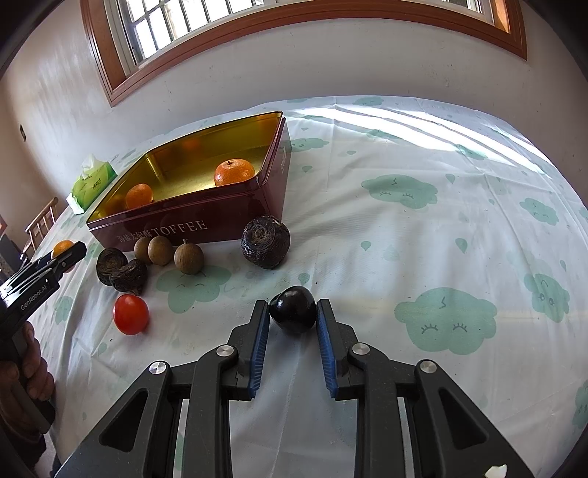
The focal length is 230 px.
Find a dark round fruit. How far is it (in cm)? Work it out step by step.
Position in the image: (293, 310)
Edge pixels: (276, 322), (314, 298)
Apparent size = √((314 - 276)² + (322 - 298)²) = 45 px
True size ≈ 2.3 cm
Distance from the camera = focal length · true size / apparent size = 230 · 2.3 / 45 = 11.8 cm
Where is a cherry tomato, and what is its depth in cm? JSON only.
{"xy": [131, 314], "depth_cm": 12.7}
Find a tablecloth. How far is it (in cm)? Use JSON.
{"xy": [422, 239], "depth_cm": 14.6}
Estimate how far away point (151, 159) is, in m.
0.298
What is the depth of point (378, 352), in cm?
7.5
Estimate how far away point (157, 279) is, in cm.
17.0
